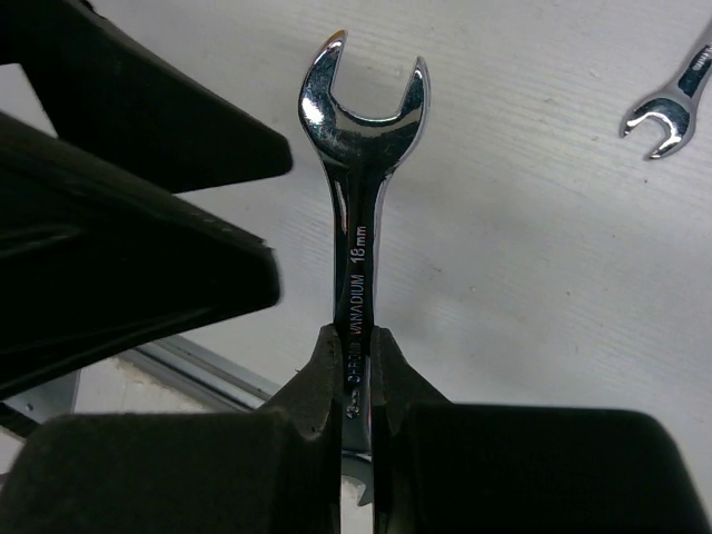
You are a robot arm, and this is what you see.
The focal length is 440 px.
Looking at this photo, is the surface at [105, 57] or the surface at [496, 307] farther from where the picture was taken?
The surface at [496, 307]

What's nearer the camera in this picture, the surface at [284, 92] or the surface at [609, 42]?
The surface at [609, 42]

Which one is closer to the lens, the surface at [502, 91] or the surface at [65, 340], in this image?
The surface at [65, 340]

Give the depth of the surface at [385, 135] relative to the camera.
Around 11.8 centimetres

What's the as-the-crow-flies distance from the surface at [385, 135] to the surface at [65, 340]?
Around 8.8 centimetres

